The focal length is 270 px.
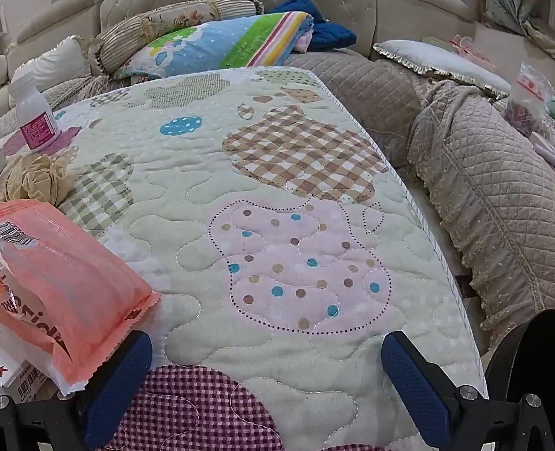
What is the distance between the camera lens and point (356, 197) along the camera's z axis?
0.172 meters

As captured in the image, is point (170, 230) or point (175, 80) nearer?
point (170, 230)

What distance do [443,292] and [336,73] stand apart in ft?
2.866

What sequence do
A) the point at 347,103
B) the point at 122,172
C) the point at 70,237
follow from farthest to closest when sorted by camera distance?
the point at 347,103, the point at 122,172, the point at 70,237

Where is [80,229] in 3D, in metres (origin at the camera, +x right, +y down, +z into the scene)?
(-0.092, -0.001, 0.103)

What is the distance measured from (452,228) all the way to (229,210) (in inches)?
32.71

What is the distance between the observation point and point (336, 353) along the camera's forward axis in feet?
0.344

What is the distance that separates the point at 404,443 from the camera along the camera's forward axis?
7.6cm

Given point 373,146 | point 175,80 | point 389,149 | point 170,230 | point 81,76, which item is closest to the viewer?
point 170,230

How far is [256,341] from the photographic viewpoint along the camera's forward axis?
0.354 ft

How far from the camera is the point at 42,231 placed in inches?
3.35

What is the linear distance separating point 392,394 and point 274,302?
69 millimetres

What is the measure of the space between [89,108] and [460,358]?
1.614 ft

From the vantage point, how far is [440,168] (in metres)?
0.806

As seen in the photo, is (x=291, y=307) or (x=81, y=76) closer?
(x=291, y=307)

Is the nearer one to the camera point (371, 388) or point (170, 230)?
point (371, 388)

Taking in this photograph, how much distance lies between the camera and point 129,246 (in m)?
0.139

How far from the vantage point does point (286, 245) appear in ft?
0.469

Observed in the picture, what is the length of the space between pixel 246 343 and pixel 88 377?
6.7cm

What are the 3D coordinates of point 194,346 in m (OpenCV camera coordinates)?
(-0.036, 0.051, 0.104)

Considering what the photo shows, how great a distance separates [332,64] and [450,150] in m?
0.487

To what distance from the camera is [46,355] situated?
0.169 ft

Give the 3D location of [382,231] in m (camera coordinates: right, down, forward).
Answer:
(0.062, 0.003, 0.154)
